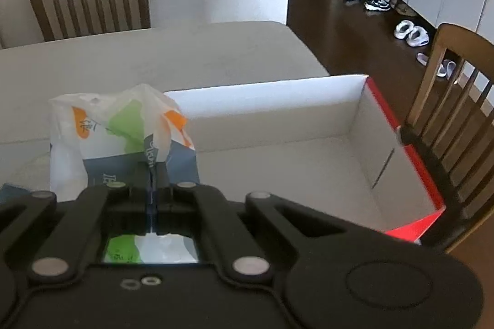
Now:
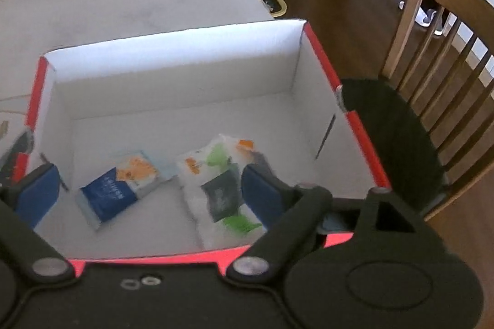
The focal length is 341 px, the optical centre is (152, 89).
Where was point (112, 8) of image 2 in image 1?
[183, 58]
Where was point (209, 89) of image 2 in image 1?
[286, 132]
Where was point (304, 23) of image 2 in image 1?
[366, 77]
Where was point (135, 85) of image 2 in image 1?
[227, 127]
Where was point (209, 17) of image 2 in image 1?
[273, 70]
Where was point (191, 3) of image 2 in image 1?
[255, 57]
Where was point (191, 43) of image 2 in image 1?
[280, 93]
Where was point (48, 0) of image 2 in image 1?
[119, 45]
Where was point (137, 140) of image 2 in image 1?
[226, 175]
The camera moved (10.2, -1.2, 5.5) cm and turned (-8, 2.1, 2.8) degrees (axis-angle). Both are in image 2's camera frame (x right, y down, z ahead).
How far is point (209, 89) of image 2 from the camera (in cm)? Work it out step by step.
Same point in image 1: (286, 132)
Lens distortion: too large to triangulate
Depth ≈ 39.5 cm
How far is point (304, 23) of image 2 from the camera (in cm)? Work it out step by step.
Same point in image 1: (366, 77)
Lens distortion: too large to triangulate
Depth ≈ 32.7 cm
